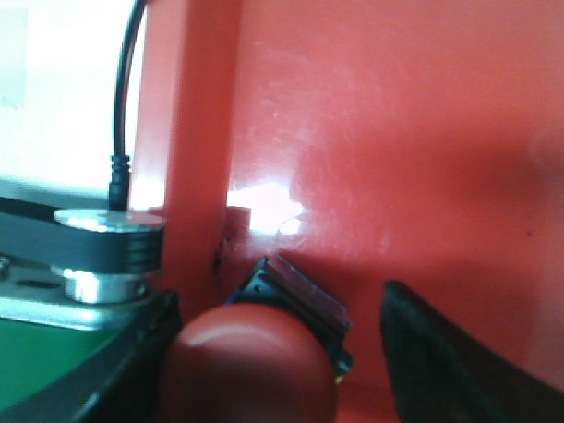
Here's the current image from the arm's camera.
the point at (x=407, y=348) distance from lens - 97 mm
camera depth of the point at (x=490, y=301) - 163 mm
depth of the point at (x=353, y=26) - 166 mm
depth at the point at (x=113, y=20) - 179 mm
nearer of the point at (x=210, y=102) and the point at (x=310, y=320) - the point at (x=310, y=320)
